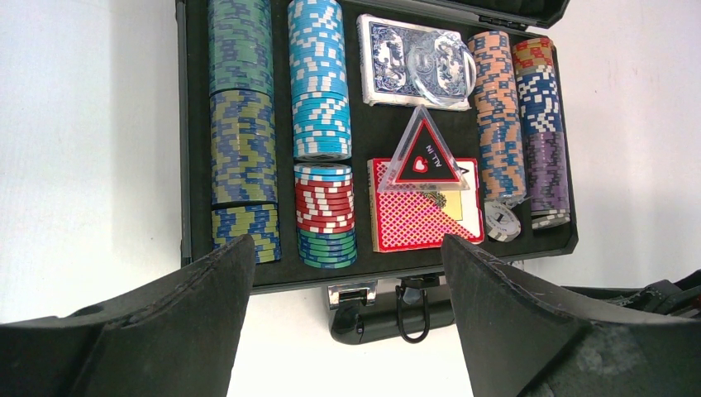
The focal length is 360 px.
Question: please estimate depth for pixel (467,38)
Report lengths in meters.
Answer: 0.301

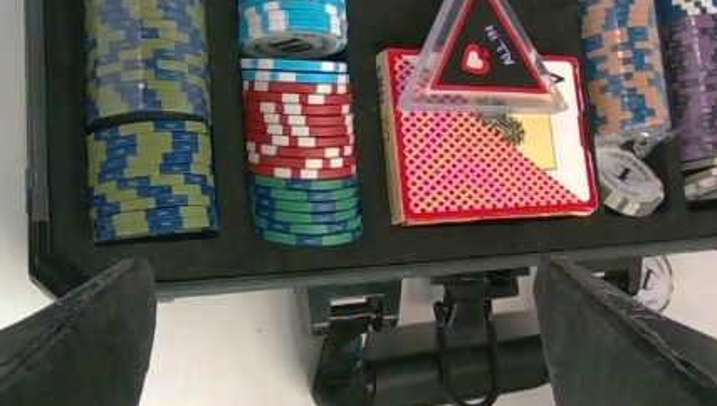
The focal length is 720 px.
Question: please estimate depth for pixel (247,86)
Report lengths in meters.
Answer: 0.246

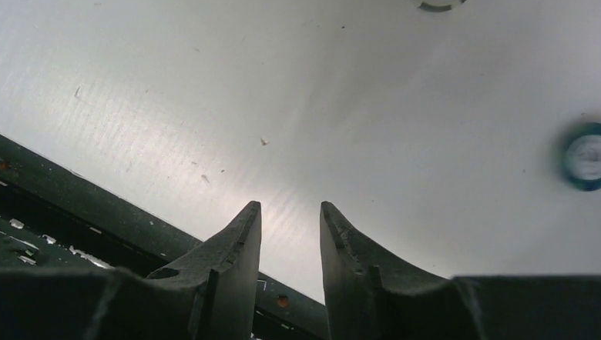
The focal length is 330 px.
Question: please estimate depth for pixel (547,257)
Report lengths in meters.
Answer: 0.220

